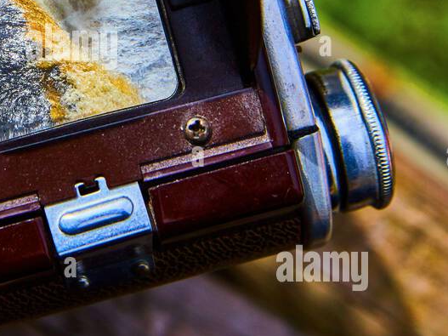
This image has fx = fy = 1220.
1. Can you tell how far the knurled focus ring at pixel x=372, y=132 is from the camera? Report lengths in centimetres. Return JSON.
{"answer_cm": 24.1}
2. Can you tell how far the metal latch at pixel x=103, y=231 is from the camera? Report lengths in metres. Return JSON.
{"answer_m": 0.222}
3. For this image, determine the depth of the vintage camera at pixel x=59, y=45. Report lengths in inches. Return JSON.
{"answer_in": 9.1}
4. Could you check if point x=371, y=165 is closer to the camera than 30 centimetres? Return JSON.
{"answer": true}
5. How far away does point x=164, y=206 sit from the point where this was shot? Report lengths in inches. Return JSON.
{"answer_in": 8.8}
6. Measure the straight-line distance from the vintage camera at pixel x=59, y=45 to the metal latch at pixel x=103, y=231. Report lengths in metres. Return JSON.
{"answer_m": 0.036}
